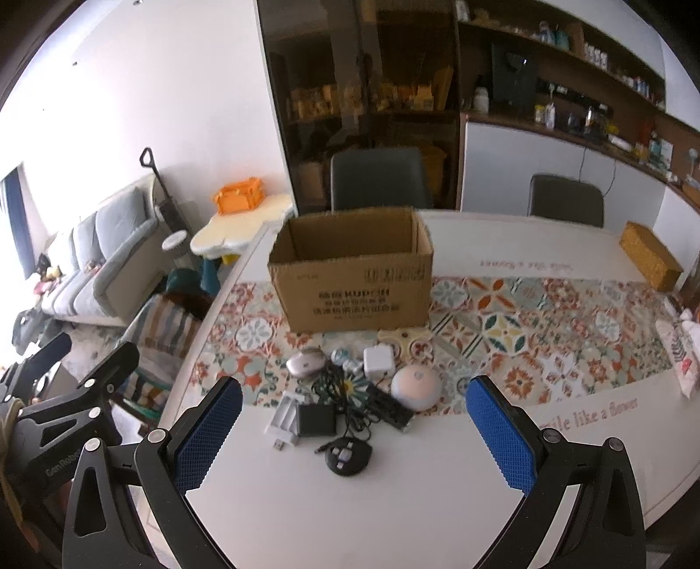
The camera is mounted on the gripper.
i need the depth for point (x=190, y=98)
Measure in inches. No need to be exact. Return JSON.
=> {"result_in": 45}
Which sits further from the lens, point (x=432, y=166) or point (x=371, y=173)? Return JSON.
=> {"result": "point (x=432, y=166)"}
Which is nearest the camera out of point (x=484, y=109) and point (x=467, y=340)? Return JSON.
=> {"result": "point (x=467, y=340)"}
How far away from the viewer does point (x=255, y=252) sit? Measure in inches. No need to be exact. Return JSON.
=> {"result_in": 27}
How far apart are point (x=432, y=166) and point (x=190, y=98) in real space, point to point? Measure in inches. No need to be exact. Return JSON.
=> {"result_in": 63}
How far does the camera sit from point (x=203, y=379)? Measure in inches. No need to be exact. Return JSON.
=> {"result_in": 16}
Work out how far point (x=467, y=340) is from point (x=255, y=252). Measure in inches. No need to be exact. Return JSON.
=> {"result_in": 22}
